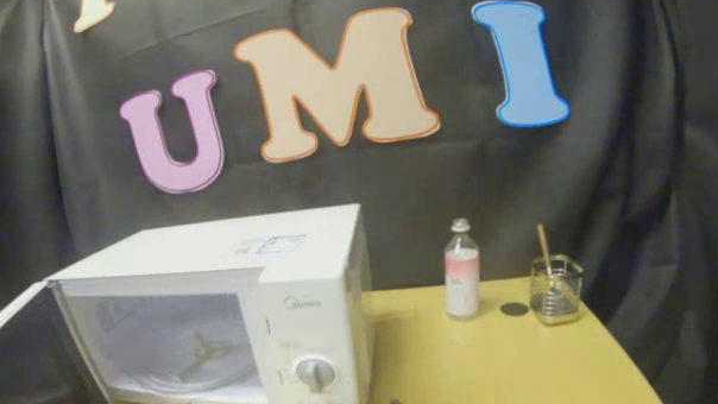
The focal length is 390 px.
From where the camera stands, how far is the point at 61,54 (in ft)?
2.69

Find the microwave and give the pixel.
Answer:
[238,314]

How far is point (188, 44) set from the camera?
765 mm

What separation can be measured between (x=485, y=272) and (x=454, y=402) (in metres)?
0.41

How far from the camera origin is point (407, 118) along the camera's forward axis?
734mm

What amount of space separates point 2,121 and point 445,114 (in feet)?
3.76

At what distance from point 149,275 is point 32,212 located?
81.7 cm

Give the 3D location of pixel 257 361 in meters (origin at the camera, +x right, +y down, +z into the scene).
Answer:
(-0.110, 0.202, 0.386)

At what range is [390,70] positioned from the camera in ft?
2.35

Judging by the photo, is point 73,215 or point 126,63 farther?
point 73,215

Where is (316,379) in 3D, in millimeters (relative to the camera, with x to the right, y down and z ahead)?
(-37, 201, 348)

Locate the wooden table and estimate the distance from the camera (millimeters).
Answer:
[499, 397], 418 millimeters

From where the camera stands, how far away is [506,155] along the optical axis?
726mm

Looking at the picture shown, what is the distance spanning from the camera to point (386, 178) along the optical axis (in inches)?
30.25

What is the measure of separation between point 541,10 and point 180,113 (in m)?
0.84

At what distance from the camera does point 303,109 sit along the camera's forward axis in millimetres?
759

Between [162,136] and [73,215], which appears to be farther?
[73,215]

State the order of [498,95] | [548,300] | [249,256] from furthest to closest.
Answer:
[498,95], [548,300], [249,256]

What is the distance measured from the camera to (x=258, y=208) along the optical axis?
823 mm
